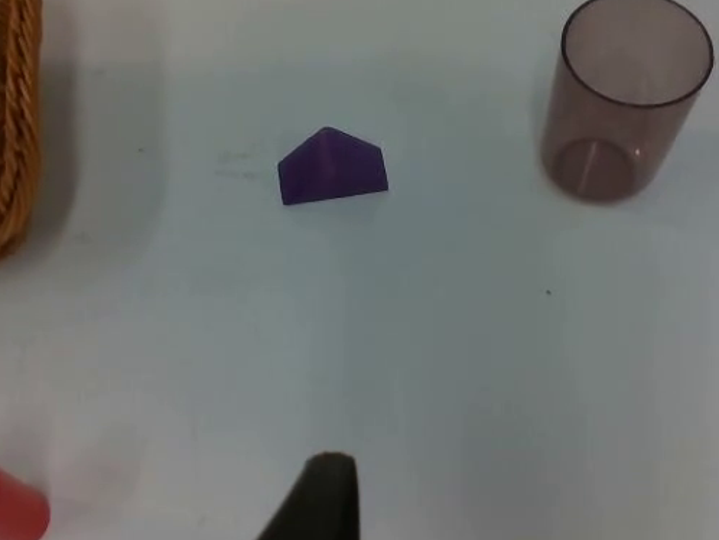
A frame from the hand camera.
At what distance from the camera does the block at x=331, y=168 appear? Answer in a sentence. As far as I can tell, the block at x=331, y=168 is 462 millimeters from the camera.
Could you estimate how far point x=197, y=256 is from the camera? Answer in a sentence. As far as I can tell, point x=197, y=256 is 474 millimeters from the camera.
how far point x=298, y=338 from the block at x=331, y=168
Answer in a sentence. The segment joining point x=298, y=338 and the block at x=331, y=168 has a length of 91 millimeters.
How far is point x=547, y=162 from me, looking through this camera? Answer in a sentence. The distance between the lens and point x=547, y=162 is 476 millimeters.
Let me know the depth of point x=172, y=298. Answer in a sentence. Relative to the camera, point x=172, y=298 sits at a depth of 462 millimeters.
